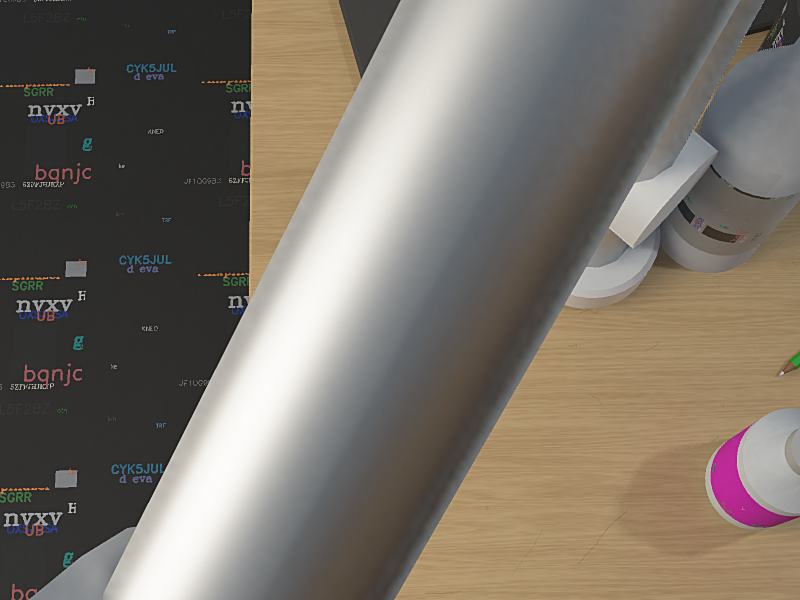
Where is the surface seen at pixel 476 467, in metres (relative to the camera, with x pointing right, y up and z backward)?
(0.050, -0.110, -0.849)

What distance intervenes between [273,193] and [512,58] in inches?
27.33

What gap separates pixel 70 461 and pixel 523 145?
138.2 centimetres

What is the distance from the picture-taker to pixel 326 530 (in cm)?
24.0

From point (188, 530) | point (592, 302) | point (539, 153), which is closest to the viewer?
point (539, 153)

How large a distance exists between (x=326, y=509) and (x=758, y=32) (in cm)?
78.0

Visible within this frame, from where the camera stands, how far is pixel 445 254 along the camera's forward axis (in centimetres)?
22.3

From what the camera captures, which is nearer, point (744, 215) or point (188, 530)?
point (188, 530)

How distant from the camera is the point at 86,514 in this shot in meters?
1.505

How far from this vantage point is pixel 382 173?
226 mm

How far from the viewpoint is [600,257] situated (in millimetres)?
829

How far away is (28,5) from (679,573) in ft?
3.977

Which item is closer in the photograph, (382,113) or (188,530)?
(382,113)

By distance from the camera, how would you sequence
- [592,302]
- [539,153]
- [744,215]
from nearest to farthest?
1. [539,153]
2. [744,215]
3. [592,302]

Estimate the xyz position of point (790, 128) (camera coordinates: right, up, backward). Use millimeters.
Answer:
(205, 90, -681)

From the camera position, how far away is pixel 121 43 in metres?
1.666

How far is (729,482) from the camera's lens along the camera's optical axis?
2.588 feet

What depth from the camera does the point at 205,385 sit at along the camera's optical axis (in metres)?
1.546

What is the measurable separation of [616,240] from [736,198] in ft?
0.262

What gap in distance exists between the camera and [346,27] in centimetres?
92.9

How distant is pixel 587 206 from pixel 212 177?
1421 mm

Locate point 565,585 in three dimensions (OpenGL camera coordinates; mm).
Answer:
(106, -183, -829)
